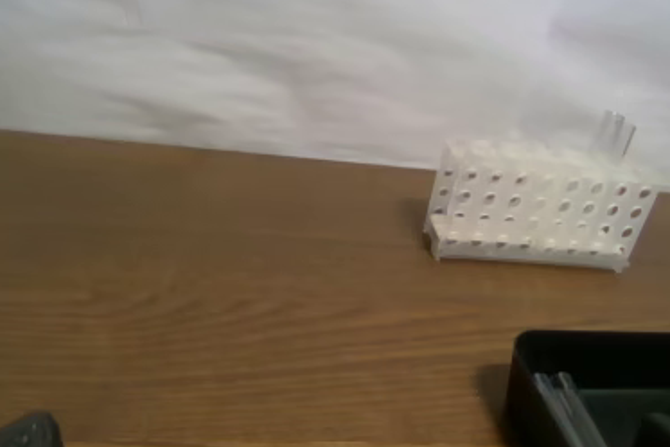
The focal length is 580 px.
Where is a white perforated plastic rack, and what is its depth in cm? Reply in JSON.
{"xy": [536, 203], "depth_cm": 48.8}
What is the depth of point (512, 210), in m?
0.49
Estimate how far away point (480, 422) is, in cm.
34.7
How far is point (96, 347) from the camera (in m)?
0.35
